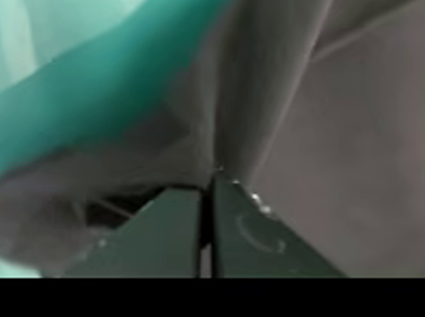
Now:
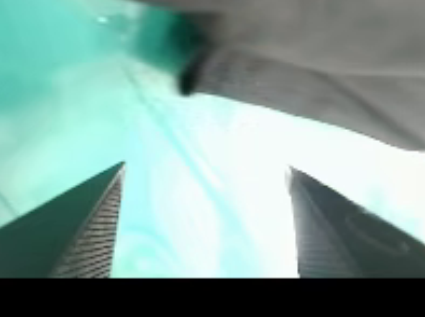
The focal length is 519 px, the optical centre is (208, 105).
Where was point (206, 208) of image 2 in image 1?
out of view
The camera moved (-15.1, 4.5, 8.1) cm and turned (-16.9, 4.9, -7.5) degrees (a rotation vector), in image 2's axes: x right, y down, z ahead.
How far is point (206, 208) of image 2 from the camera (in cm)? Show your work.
Match in image 1: out of view, so can't triangulate
Estimated depth ≈ 27.6 cm
